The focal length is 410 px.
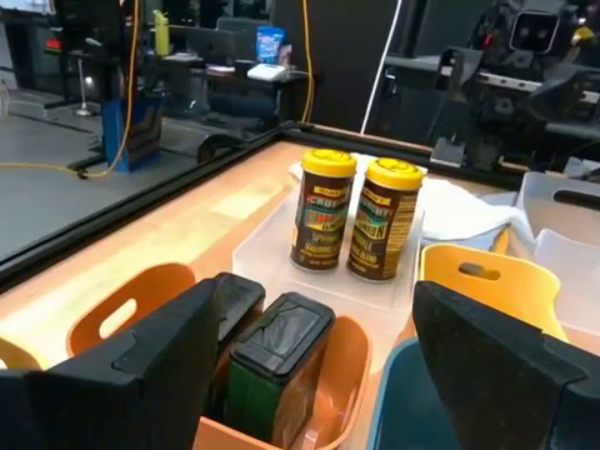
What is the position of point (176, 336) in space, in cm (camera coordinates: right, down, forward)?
(-2.2, 2.0, 7.0)

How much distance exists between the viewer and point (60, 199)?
2303 millimetres

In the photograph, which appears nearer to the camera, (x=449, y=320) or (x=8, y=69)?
(x=449, y=320)

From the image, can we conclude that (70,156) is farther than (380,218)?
Yes

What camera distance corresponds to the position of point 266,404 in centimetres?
17.4

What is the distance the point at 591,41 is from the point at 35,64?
4830mm

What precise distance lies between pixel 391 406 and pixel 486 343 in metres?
0.15

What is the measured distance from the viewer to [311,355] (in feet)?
0.63

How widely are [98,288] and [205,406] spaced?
204 millimetres

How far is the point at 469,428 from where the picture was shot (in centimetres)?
8.2

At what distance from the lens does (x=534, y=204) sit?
526mm

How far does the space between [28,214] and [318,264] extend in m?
2.29

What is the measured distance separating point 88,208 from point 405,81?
1894 millimetres

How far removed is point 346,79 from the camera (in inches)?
99.70

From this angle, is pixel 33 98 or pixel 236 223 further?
pixel 33 98

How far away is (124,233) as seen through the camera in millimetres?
416

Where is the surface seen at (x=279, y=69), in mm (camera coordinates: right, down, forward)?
(-116, -848, 2208)

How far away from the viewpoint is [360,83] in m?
2.51

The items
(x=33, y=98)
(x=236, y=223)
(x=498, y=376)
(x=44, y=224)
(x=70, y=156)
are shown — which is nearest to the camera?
(x=498, y=376)

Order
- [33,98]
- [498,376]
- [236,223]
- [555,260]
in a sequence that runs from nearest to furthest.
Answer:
[498,376], [555,260], [236,223], [33,98]

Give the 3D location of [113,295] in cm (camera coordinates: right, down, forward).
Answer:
(-11.5, 4.3, 23.9)

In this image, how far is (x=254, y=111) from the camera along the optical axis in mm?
3127

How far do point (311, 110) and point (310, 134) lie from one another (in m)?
1.97
